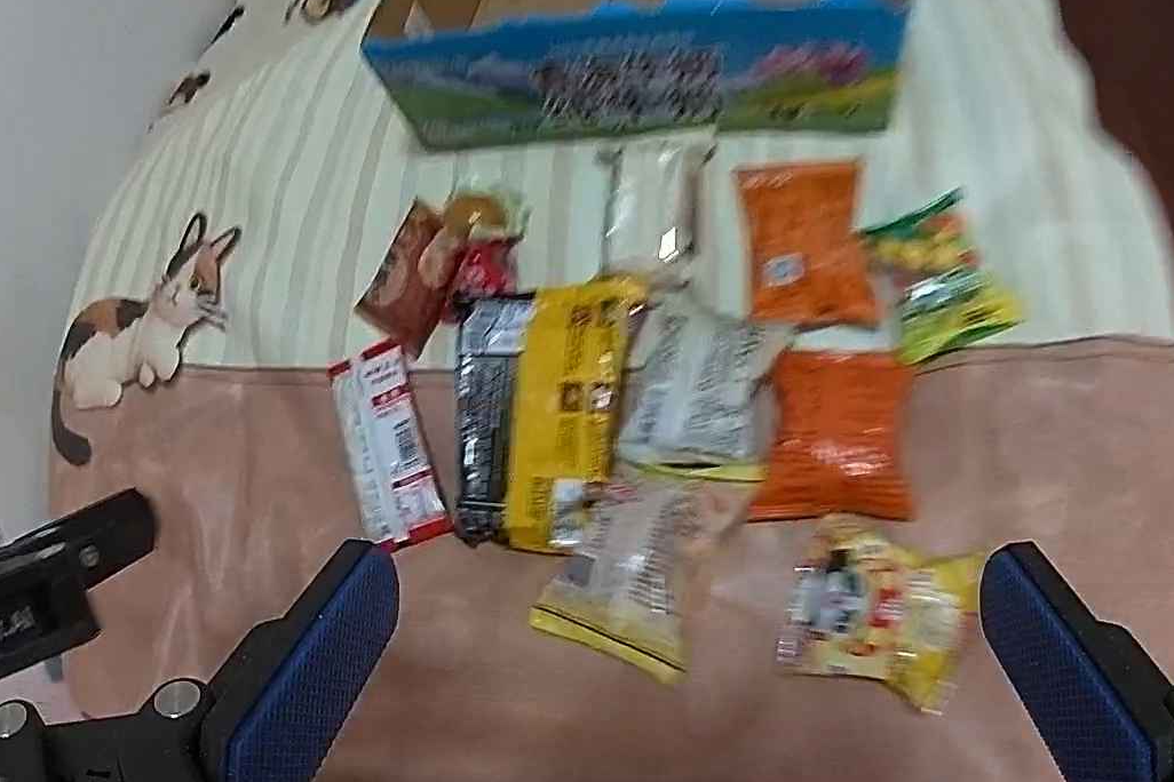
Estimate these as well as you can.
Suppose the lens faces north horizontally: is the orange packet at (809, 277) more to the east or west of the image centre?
East
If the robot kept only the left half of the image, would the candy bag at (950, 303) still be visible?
No
